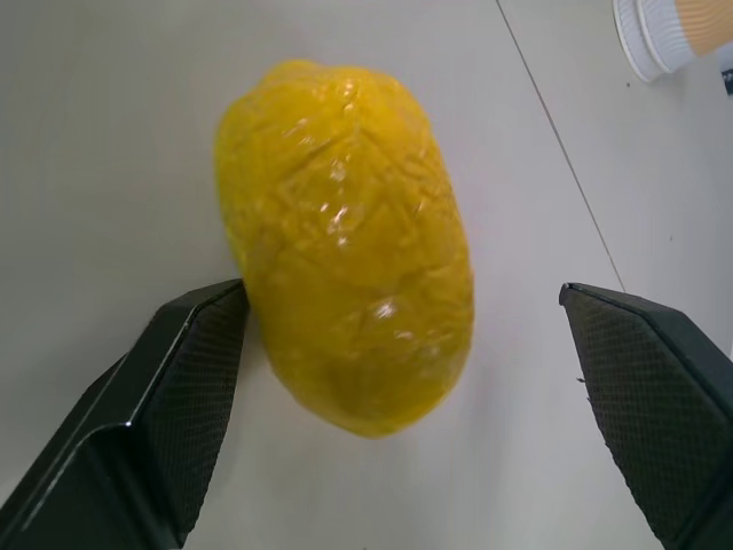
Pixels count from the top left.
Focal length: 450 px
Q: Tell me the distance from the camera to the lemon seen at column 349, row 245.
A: 0.073 m
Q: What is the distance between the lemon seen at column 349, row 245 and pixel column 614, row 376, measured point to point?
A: 0.053 m
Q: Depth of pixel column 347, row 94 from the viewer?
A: 0.076 m
